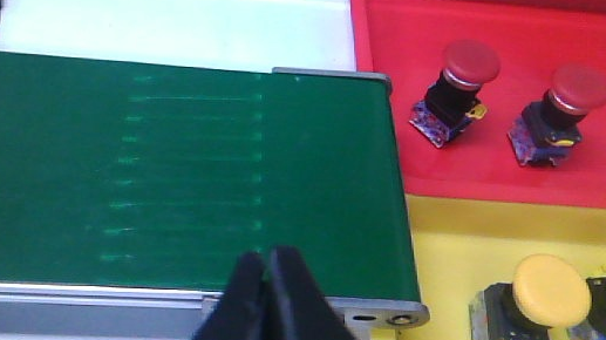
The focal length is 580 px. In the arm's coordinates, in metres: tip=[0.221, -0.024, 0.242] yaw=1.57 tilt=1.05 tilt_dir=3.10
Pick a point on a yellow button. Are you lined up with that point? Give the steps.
Yellow button: pixel (551, 292)
Going straight down, the gripper lands: below the picture
Gap right in the picture ≈ 0.147 m
Gap up in the picture ≈ 0.072 m
Picture right, in the arm's axes = (cos(yaw), sin(yaw)) = (cos(1.57), sin(1.57)) = (0.001, 1.000)
Picture up, in the arm's axes = (-sin(yaw), cos(yaw)) = (-1.000, 0.001)
Move = gap right * picture right + gap up * picture up = 0.147 * (0.001, 1.000) + 0.072 * (-1.000, 0.001) = (-0.072, 0.147) m
Goal = tip + move = (0.221, -0.024) + (-0.072, 0.147) = (0.149, 0.123) m
Distance to move = sqrt((-0.072)^2 + 0.147^2) = 0.164 m
Lined up (within 0.02 m)? 0.164 >= 0.02, so no
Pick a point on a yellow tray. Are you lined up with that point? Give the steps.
Yellow tray: pixel (470, 242)
Going straight down, the gripper lands: below the picture
Gap right in the picture ≈ 0.146 m
Gap up in the picture ≈ 0.140 m
Picture right, in the arm's axes = (cos(yaw), sin(yaw)) = (cos(1.57), sin(1.57)) = (0.001, 1.000)
Picture up, in the arm's axes = (-sin(yaw), cos(yaw)) = (-1.000, 0.001)
Move = gap right * picture right + gap up * picture up = 0.146 * (0.001, 1.000) + 0.140 * (-1.000, 0.001) = (-0.140, 0.146) m
Goal = tip + move = (0.221, -0.024) + (-0.140, 0.146) = (0.081, 0.122) m
Distance to move = sqrt((-0.140)^2 + 0.146^2) = 0.202 m
Lined up (within 0.02 m)? 0.202 >= 0.02, so no
